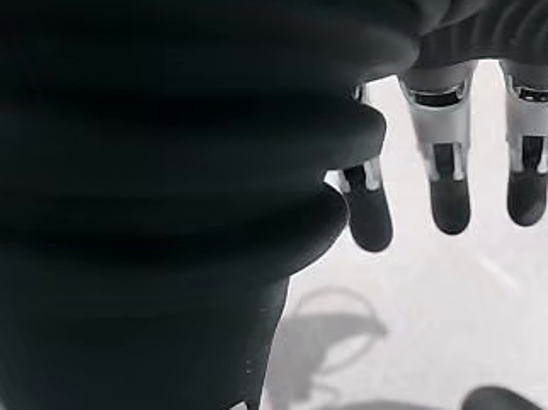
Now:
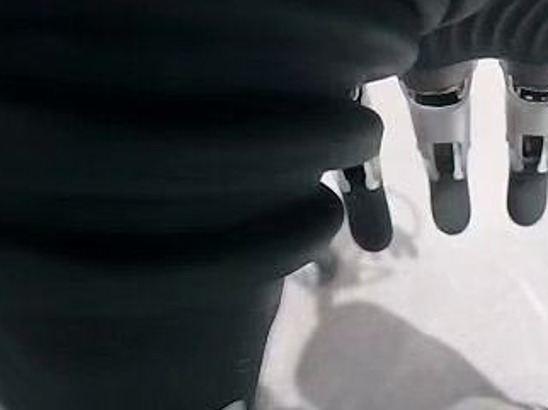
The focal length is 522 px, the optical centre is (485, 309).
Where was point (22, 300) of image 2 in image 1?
on the gripper
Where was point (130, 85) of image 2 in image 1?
on the gripper
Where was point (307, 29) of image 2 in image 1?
on the gripper
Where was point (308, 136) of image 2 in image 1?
on the gripper
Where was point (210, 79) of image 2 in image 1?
on the gripper
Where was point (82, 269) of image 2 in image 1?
on the gripper
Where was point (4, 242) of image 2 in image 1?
on the gripper
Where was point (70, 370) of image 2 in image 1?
on the gripper
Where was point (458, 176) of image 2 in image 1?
on the gripper
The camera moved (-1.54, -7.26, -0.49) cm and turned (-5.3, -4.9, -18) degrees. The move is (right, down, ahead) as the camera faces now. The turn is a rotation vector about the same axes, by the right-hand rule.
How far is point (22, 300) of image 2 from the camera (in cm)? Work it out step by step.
In image 1: it moves with the camera, so can't triangulate
Estimated depth ≈ 5.6 cm
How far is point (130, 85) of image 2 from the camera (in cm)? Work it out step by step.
In image 1: it moves with the camera, so can't triangulate
Estimated depth ≈ 4.9 cm
